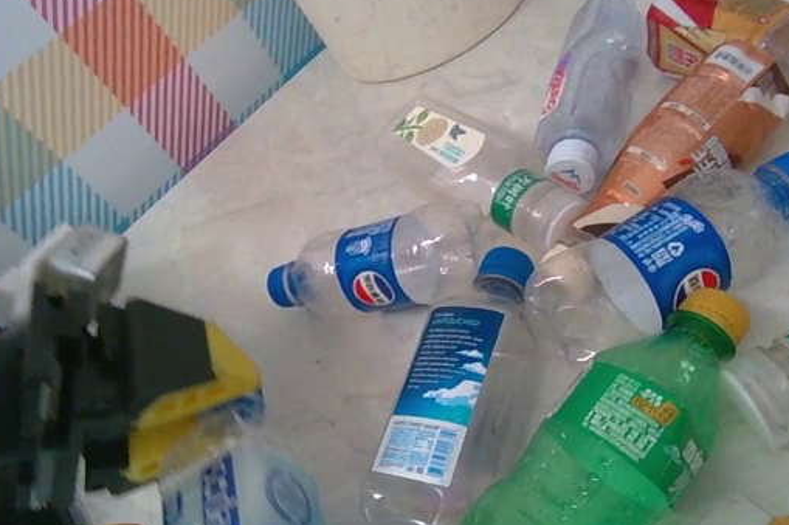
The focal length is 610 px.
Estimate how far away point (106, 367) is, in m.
0.25
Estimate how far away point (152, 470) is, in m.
0.29
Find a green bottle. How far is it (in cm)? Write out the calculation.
Position in the image: (600, 471)
Edge pixels: (562, 402), (677, 498)
Apparent span = √((677 − 562)² + (498 − 402)²) = 150 px
Actual span ≈ 5.6 cm
Depth = focal length × actual span ÷ apparent span = 610 × 5.6 ÷ 150 = 22.8 cm
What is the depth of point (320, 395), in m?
0.39
